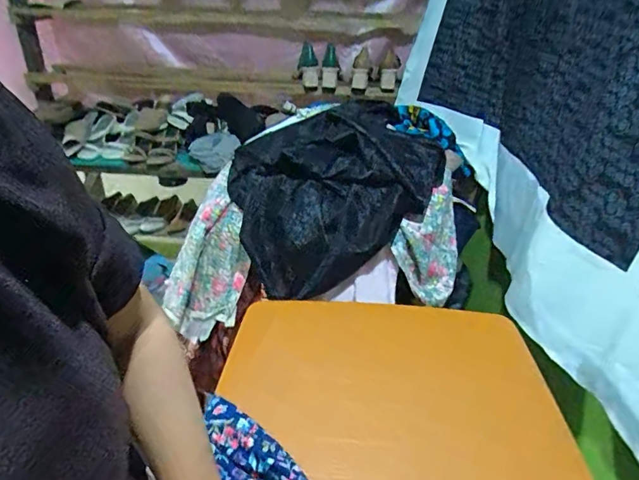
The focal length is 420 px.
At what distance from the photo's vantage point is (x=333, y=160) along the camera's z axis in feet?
3.035

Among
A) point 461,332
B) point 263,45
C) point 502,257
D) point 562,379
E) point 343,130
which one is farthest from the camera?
point 263,45

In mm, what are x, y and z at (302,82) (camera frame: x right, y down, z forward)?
(-55, -522, 1384)

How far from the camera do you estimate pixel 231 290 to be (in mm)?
976

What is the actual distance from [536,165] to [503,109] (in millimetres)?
289

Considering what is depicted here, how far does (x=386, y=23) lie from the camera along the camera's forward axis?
128.0cm

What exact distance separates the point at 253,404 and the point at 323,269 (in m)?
0.348

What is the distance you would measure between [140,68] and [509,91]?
1.265m

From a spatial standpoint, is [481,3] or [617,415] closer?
[617,415]

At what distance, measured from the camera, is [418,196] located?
2.933 feet

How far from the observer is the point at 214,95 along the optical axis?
1562 mm

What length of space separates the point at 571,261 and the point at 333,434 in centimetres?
49.3

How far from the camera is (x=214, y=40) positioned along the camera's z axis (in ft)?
4.990

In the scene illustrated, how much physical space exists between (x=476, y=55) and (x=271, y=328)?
0.995 m

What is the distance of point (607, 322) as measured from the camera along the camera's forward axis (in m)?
0.670

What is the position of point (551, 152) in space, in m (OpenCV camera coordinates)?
(0.469, -0.176, 0.847)

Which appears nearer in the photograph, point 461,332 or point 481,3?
point 461,332

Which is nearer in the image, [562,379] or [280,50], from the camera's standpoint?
[562,379]

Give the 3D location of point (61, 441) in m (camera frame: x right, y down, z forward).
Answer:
(-0.121, 0.094, 0.196)

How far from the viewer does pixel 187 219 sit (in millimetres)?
1907

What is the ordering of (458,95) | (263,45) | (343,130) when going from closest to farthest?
(343,130) → (458,95) → (263,45)

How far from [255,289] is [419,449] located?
0.500 meters

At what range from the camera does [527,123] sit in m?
1.007
